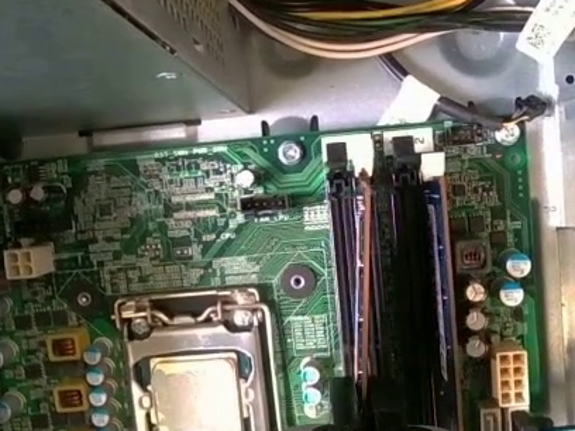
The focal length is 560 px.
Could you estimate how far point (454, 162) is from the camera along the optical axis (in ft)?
0.60

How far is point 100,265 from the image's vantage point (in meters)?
0.20

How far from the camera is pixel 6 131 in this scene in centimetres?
18.5

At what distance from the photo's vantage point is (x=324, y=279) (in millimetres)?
189

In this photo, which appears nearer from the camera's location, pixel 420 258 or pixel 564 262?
pixel 420 258

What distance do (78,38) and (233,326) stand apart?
12.0 centimetres

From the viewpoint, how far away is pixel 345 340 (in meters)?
0.18

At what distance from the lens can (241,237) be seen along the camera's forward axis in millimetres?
191

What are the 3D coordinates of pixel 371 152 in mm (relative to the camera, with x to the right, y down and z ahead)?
(26, -19, 172)

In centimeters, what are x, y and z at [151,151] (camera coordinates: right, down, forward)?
(-4.6, -2.2, 19.2)

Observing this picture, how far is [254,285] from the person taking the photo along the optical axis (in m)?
0.19

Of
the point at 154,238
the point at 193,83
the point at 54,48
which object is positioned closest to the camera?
the point at 54,48

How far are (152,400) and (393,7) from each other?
157 mm

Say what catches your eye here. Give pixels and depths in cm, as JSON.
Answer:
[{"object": "processor socket", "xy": [199, 376], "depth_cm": 19.0}]

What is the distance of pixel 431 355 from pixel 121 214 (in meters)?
0.11

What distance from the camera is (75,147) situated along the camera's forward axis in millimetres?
200

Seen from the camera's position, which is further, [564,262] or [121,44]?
[564,262]
